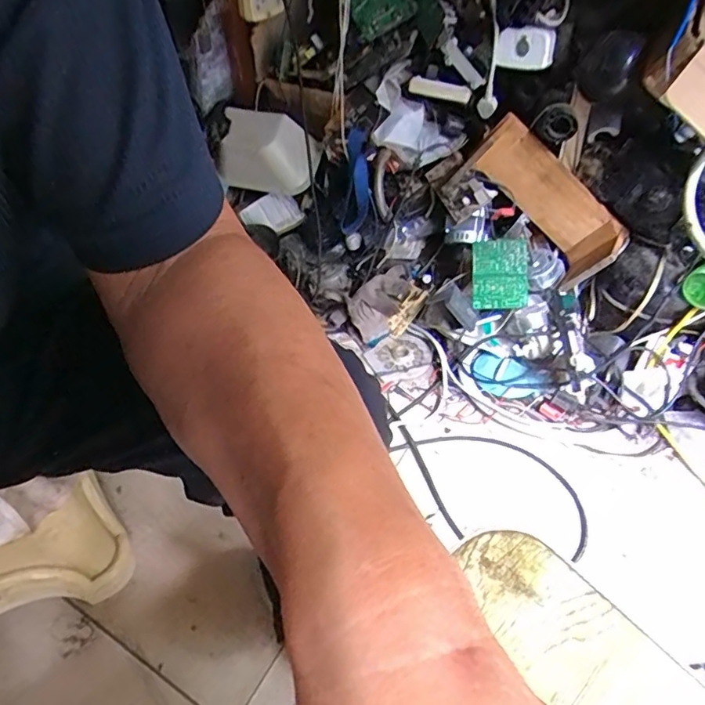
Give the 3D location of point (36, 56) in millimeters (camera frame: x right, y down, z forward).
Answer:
(-121, -113, 208)

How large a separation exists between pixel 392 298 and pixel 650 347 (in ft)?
1.53

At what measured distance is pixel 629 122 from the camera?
2.915ft

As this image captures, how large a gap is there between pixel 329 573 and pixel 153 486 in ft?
2.62

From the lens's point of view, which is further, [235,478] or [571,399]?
[571,399]

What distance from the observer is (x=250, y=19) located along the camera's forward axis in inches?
37.41

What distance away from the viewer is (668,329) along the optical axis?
941mm

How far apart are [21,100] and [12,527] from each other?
0.48 metres

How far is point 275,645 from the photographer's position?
2.298 feet

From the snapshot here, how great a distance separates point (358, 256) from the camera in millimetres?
1113

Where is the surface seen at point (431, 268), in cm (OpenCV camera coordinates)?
(15.9, -17.0, 110.0)

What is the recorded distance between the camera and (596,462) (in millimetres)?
900

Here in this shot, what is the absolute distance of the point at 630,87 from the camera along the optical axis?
2.819 feet

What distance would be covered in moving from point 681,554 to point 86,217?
2.996 ft

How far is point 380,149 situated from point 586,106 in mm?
353

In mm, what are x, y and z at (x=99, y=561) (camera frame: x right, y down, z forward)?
(-331, 272, 711)

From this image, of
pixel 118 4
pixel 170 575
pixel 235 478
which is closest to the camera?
pixel 235 478

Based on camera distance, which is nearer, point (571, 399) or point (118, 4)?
point (118, 4)

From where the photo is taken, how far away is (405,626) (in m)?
0.12

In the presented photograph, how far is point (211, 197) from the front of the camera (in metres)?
0.28

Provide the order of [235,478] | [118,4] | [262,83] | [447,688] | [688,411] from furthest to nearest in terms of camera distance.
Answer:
[262,83]
[688,411]
[118,4]
[235,478]
[447,688]

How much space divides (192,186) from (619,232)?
883mm

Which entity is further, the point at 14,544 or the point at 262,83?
the point at 262,83
